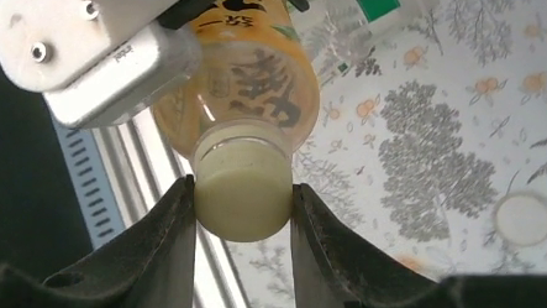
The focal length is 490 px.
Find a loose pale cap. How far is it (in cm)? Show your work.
Pixel: (526, 218)
Endpoints: (503, 238), (545, 196)
Span in pixels = sqrt((545 - 503)**2 + (238 - 196)**2) = 59 px
Actual span ~ 4.5 cm
Distance from the camera = focal length * actual span / span in pixels = 490 * 4.5 / 59 = 37.4 cm
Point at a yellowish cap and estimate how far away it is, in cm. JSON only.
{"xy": [242, 186], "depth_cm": 13.6}
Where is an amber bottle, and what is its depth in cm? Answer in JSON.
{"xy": [256, 88], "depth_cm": 16.5}
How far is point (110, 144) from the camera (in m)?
0.496
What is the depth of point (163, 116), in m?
0.174
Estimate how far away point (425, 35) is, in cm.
41.0
